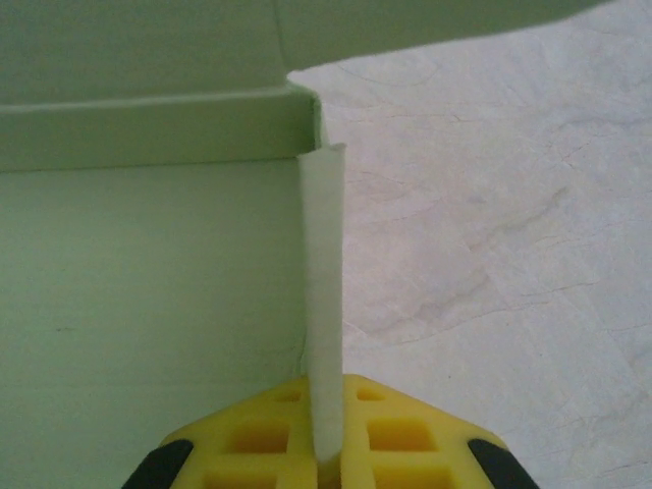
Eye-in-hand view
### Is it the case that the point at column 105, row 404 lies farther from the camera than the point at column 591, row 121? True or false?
false

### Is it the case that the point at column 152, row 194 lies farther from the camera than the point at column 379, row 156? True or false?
false

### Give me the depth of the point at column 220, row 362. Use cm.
17.6 cm

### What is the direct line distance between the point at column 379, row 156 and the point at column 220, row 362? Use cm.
16.3 cm

